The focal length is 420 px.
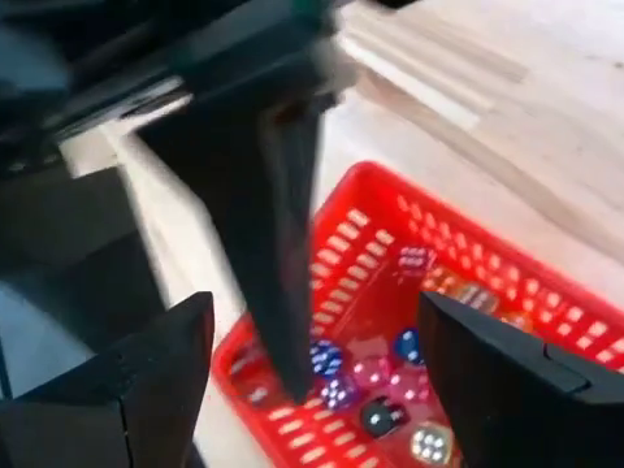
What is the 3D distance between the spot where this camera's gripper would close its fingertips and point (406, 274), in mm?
104

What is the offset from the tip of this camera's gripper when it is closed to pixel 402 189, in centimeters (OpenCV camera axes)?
(3.1, -3.5, 5.1)

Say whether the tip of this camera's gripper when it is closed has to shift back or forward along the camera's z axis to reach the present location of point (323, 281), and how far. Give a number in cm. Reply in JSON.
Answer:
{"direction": "forward", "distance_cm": 8.5}

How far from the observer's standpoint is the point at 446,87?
0.741 ft

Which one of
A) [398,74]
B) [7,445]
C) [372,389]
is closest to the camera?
[7,445]

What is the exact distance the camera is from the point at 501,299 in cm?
17.8

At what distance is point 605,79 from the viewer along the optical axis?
0.629 ft

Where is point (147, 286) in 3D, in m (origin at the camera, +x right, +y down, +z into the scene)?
(-0.048, 0.015, 0.120)

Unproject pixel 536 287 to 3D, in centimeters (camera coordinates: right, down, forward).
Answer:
(7.3, 1.8, 14.3)

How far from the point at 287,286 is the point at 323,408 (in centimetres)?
13.2

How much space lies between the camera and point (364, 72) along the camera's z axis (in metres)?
0.25

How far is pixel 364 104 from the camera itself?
0.812ft

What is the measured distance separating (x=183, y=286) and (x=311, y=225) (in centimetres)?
20.1

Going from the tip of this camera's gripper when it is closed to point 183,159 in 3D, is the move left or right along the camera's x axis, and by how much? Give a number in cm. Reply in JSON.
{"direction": "left", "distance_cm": 2.4}

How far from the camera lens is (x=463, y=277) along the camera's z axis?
18.5 centimetres

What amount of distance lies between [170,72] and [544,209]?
6.82 inches

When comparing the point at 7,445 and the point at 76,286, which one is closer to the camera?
the point at 7,445

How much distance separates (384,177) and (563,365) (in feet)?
0.35

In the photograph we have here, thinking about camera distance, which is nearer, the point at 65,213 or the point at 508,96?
the point at 65,213

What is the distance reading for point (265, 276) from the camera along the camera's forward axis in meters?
0.09

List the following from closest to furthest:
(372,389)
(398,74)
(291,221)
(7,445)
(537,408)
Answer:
(7,445), (537,408), (291,221), (372,389), (398,74)

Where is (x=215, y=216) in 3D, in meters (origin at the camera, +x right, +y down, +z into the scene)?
(-0.018, -0.003, 0.079)

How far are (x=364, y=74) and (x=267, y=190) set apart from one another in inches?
7.90

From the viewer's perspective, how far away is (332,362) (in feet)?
0.67

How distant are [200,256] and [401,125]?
150mm

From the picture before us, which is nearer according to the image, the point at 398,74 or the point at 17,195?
the point at 17,195

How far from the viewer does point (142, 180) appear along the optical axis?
33.0 cm
